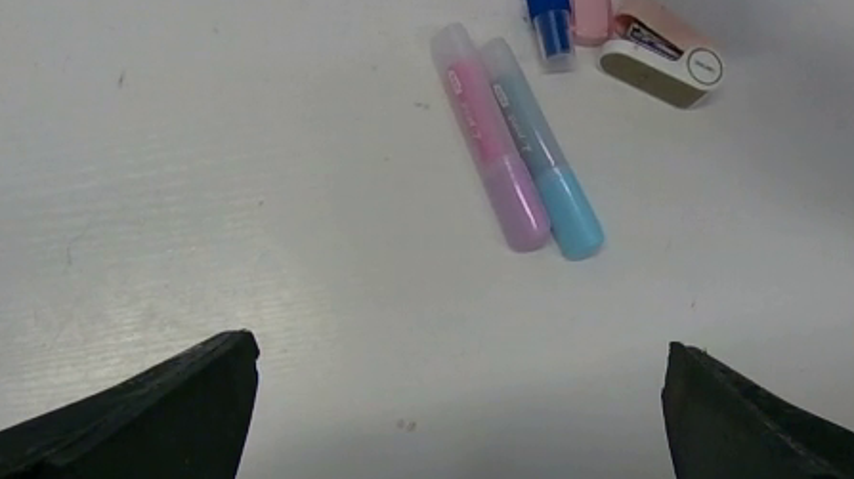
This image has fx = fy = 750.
(1) How far does the pastel blue marker at column 576, row 228 lie from the point of view of this shot?
Solution: 0.373 m.
(2) What forward distance along the approach axis separates the fingertips from the pastel pink marker at column 509, row 184?
Solution: 0.186 m.
(3) Checking alignment with the pastel blue marker at column 576, row 228: does the arm go left or right?
Solution: Right.
(4) What's the horizontal offset of the pastel pink marker at column 509, row 184 from the tool tip in this view?
Solution: Right by 0.016 m.
